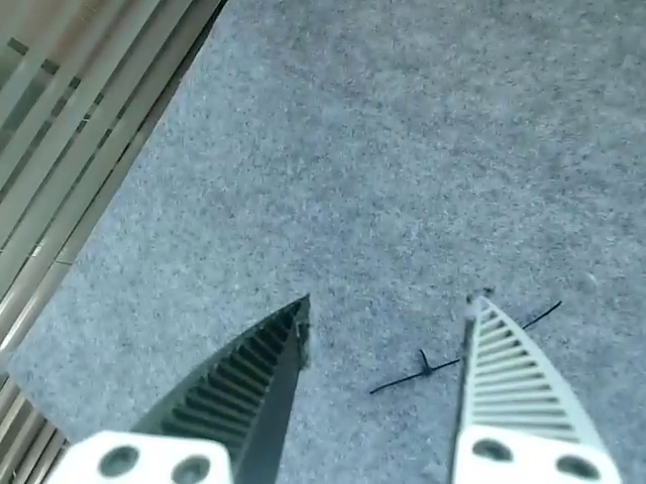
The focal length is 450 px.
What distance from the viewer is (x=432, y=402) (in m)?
0.243

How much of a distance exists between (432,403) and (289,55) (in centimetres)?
24.4

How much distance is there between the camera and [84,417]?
32.7 cm

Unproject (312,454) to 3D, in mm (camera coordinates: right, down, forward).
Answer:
(-6, 122, 262)

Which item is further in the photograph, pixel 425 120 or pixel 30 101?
pixel 30 101

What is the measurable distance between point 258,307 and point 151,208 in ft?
0.392

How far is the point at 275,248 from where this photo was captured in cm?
29.6

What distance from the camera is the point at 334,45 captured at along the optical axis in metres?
0.307

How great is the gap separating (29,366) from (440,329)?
31.6cm

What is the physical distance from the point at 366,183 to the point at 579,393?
0.157 metres

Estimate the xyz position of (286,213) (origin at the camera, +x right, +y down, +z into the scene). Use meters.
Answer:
(-0.024, -0.018, 0.297)

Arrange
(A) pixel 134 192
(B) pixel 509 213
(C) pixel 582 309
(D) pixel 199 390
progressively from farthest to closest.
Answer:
1. (A) pixel 134 192
2. (B) pixel 509 213
3. (C) pixel 582 309
4. (D) pixel 199 390

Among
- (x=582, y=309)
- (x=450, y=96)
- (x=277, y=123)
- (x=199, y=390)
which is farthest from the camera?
(x=277, y=123)

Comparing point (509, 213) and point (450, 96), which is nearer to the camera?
point (509, 213)

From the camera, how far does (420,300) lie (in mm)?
255

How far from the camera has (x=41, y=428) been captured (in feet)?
1.127

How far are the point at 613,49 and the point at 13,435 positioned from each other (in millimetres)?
480

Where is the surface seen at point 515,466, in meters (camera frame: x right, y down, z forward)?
(0.029, 0.035, 0.070)

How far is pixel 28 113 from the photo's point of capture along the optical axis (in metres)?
0.369

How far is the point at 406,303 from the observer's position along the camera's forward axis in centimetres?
25.8

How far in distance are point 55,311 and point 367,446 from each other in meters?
0.263

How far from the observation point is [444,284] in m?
0.252
